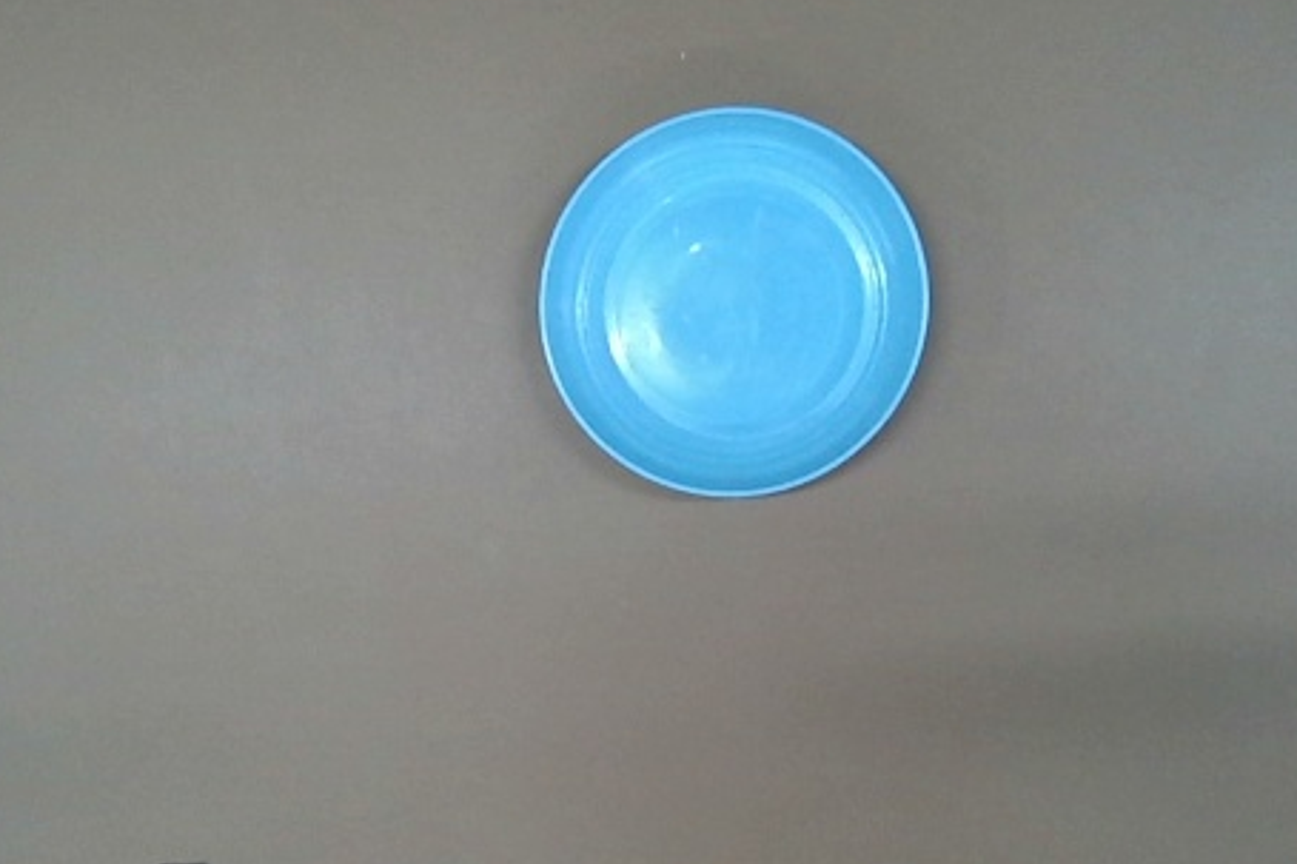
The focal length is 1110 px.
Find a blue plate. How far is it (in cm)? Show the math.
Location: (734, 275)
Endpoints: (734, 109), (734, 494)
Apparent size = 494 - 109 = 385 px
Physical size ~ 19.9 cm
Distance = focal length * physical size / apparent size = 1110 * 19.9 / 385 = 57.4 cm
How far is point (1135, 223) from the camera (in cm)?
57.2
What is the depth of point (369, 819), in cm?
63.9
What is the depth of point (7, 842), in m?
0.662
